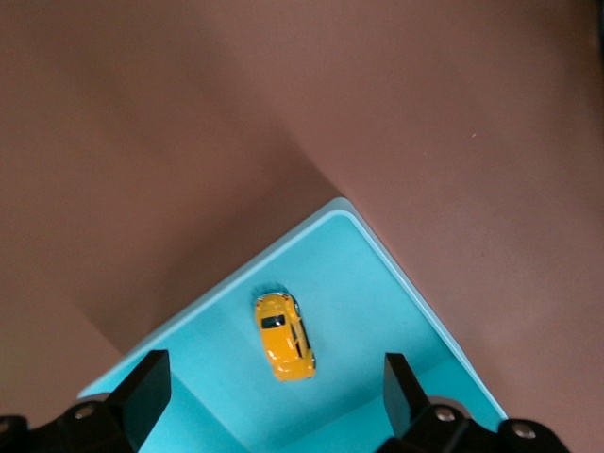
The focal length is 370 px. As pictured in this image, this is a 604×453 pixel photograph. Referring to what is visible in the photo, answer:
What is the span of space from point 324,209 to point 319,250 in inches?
2.01

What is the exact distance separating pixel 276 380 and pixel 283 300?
0.389 ft

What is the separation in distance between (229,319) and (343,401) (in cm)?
16.8

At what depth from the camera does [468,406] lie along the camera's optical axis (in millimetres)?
338

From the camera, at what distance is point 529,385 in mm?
402

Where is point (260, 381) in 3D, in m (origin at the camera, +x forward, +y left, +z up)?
(0.438, 0.053, -0.185)

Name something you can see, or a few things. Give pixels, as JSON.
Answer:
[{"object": "bin", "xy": [377, 265]}]

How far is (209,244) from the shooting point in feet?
1.287

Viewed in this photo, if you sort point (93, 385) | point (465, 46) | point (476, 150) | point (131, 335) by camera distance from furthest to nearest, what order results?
point (131, 335)
point (93, 385)
point (476, 150)
point (465, 46)

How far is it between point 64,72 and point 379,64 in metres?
0.303

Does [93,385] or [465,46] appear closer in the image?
[465,46]

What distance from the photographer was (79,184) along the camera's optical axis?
15.23 inches

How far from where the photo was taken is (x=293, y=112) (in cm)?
34.3

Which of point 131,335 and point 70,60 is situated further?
point 131,335

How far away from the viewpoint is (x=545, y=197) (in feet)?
1.121

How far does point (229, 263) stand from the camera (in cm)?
39.7

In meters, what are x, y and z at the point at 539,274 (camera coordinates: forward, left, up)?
(0.364, -0.236, -0.046)

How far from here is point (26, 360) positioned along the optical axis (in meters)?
0.467
